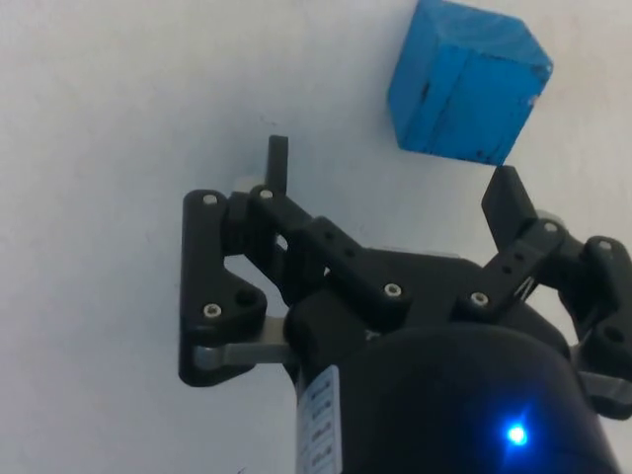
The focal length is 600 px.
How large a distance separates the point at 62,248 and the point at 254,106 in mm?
155

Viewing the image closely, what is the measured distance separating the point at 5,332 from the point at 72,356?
0.156 feet

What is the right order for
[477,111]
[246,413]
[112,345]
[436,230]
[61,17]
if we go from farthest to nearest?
[246,413] > [112,345] > [436,230] > [61,17] > [477,111]

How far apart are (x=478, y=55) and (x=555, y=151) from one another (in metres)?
0.115

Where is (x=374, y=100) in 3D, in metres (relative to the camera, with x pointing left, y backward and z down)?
(-0.029, -0.302, -0.074)

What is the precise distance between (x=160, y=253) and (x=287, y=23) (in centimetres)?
16.5

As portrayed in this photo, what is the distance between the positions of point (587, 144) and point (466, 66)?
122mm

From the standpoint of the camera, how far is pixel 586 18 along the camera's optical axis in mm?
277

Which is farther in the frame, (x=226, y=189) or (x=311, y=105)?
(x=226, y=189)

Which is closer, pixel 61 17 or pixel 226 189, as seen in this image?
pixel 61 17

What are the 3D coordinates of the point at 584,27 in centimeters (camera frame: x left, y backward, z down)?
(-12.3, -27.9, -10.2)

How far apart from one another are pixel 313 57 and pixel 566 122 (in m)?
0.136

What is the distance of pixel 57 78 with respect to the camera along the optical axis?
29.2 cm

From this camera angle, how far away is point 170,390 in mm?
468

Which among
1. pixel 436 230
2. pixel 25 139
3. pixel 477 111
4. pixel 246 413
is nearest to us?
pixel 477 111

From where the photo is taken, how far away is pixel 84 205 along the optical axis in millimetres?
345

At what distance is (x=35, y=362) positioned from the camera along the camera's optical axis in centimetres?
44.1

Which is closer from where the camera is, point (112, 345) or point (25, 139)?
point (25, 139)

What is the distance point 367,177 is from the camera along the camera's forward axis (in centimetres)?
33.4

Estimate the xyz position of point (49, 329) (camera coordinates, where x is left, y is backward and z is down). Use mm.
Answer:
(184, -417, 56)

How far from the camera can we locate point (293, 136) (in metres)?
0.316

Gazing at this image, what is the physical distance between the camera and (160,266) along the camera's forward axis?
377 mm

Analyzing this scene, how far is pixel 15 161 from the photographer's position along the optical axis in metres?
0.324
